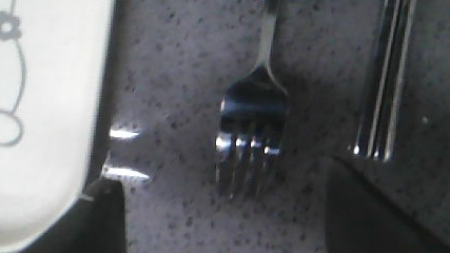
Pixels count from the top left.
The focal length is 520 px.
the fork @ x=254, y=108 lateral offset (m): 0.010 right
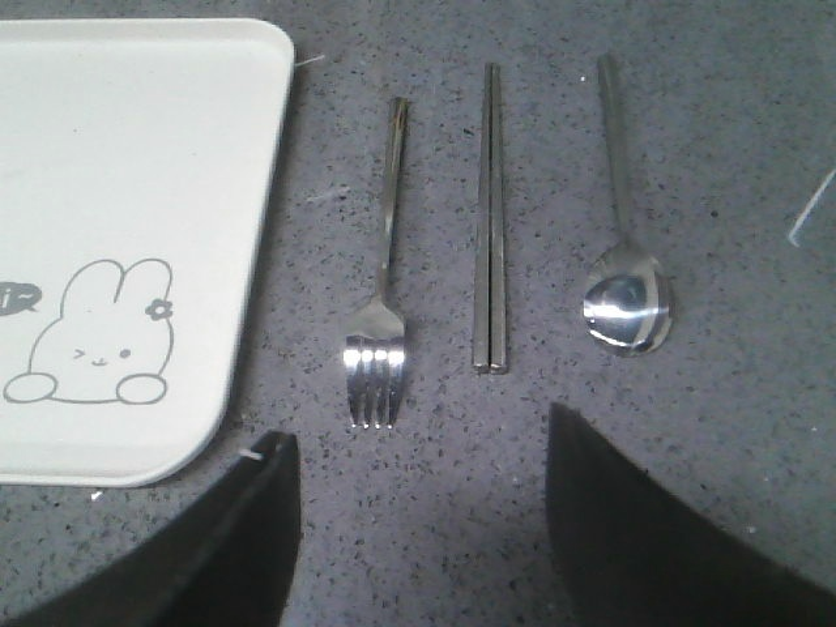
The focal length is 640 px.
the white plate @ x=140, y=124 lateral offset (m): 0.150 left
